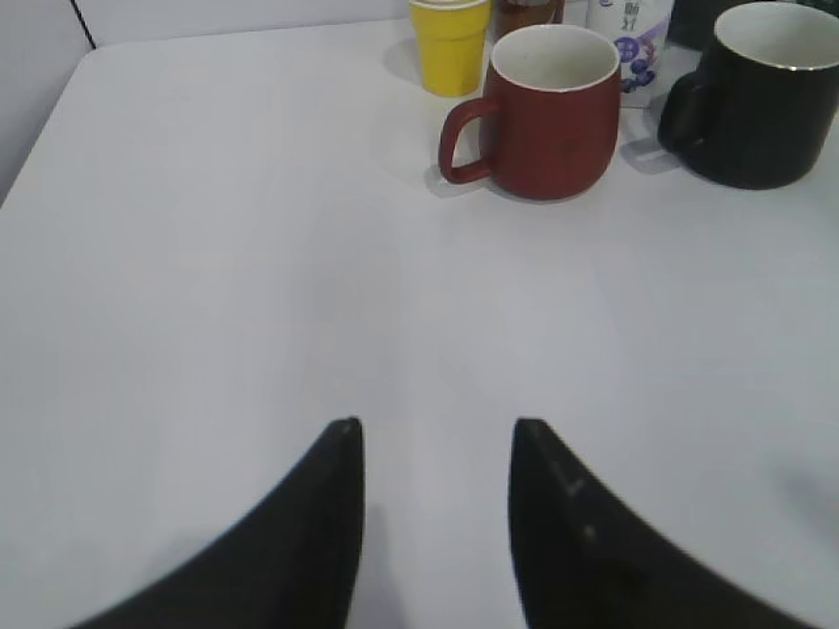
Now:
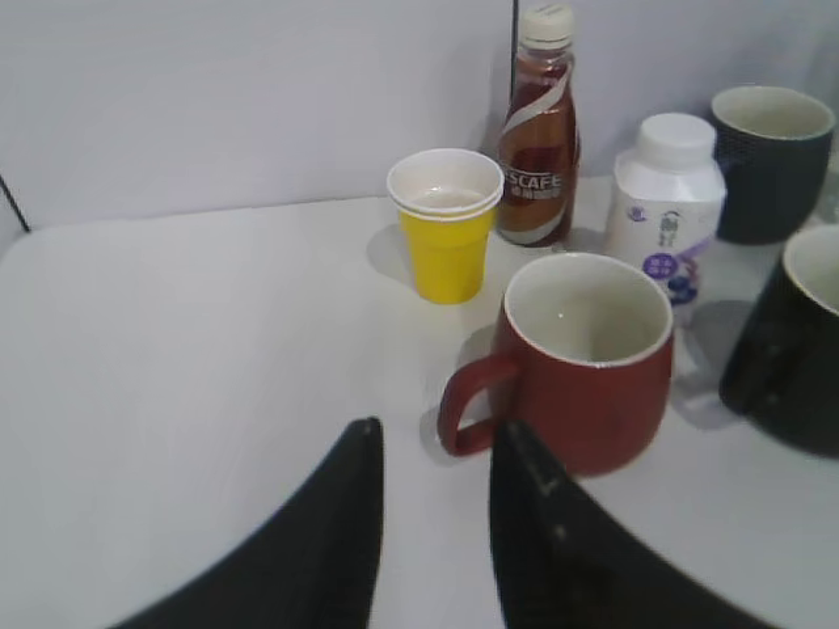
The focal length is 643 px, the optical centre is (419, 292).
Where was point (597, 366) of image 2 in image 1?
[560, 91]
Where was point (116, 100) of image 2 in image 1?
out of view
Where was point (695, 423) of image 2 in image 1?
[641, 170]
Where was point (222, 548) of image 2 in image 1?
[278, 244]
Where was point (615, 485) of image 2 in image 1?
[573, 207]
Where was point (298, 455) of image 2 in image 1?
[331, 192]
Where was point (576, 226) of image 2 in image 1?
hidden
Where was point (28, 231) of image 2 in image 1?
[94, 47]
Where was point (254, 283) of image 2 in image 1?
[289, 84]
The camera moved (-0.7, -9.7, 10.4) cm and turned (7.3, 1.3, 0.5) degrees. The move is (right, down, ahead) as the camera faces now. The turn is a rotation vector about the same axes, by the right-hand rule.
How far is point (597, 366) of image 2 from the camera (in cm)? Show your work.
In image 1: (560, 91)
Lens distortion: small
With the camera's turn undone = (560, 91) rotated by (-7.3, -1.3, -0.5) degrees = (539, 178)
Disparity in y = 178 - 366 = -188 px
Pixels from centre = 178 - 292 = -114 px
Depth = (focal length · move down - pixels from centre · move ahead) / disparity = (643 · (-9.7) - (-114) · 10.4) / (-188) = (-6237.1 - (-1185.6)) / (-188) = -5051.5 / (-188) = 26.9 cm
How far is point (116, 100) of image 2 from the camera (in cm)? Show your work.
In image 1: out of view, so can't triangulate
Depth ≈ 45.9 cm
